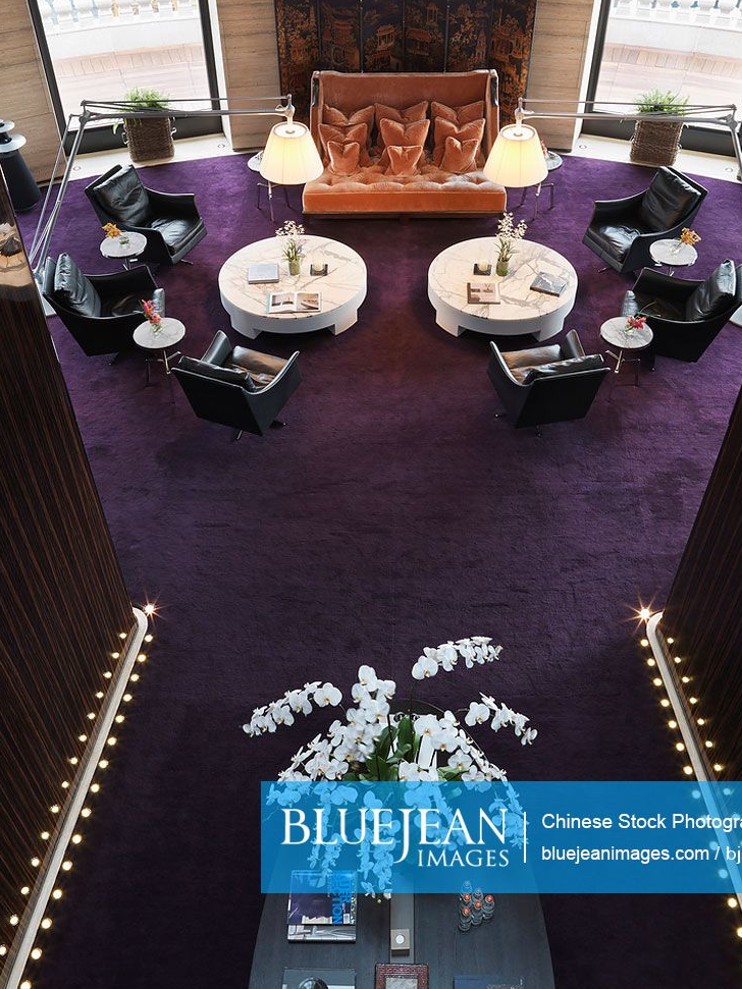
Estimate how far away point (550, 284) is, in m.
8.266
